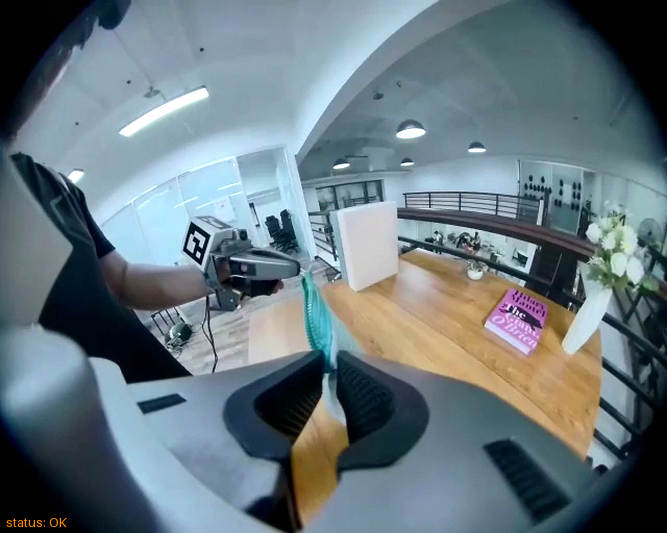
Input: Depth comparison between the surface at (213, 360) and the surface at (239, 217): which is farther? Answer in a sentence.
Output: The surface at (239, 217), it's more distant.
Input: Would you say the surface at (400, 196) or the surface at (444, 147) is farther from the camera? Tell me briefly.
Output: the surface at (400, 196)
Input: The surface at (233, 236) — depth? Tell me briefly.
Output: Approximately 0.24 meters.
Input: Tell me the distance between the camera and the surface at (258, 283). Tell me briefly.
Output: 0.27 meters.
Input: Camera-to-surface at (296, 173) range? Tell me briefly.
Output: Roughly 2.59 meters from the viewpoint.
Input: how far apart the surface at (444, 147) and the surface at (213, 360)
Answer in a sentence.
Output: I get 7.26 meters.
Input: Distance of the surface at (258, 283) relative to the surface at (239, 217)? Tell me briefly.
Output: Approximately 2.89 meters.
